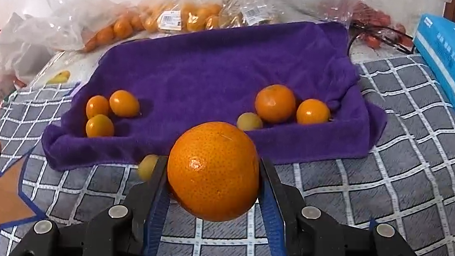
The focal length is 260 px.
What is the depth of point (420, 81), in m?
0.25
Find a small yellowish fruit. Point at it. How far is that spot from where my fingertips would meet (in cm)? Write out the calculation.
Where the fingertips would meet: at (216, 169), depth ≈ 12.9 cm
Small yellowish fruit: at (249, 122), depth ≈ 24.3 cm
Forward = object depth − fingertip depth = 24.3 − 12.9 = 11.4 cm
Right of the fingertips ≈ 3.3 cm
Down from the fingertips ≈ -1.4 cm
Straight-line distance = √(forward² + right² + down²) = √(11.4² + 3.3² + (-1.4)²) = 12.0 cm
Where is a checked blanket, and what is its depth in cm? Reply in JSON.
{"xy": [417, 148], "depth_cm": 18.7}
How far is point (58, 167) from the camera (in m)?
0.25
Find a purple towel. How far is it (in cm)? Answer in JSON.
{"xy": [210, 69], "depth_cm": 35.2}
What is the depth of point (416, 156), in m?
0.18
